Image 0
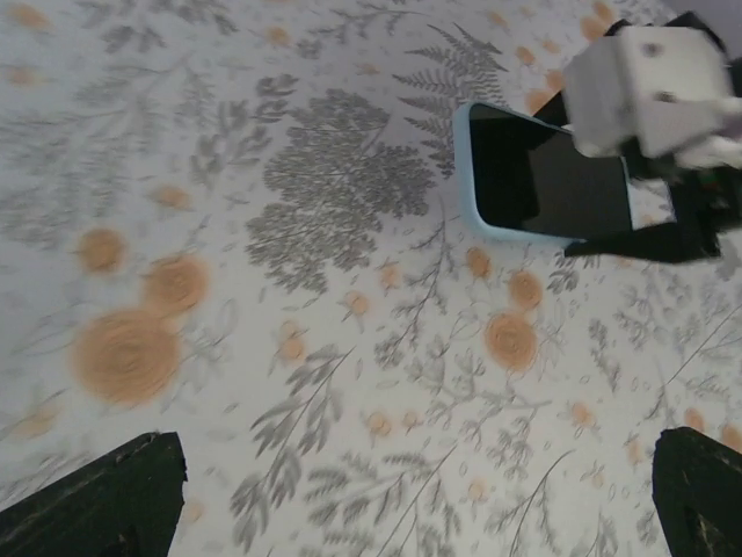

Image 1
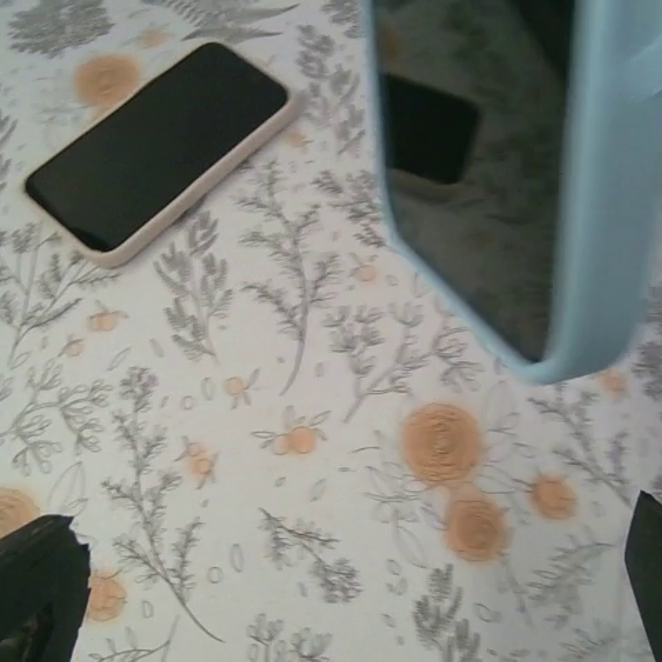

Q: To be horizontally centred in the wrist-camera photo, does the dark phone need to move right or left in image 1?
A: right
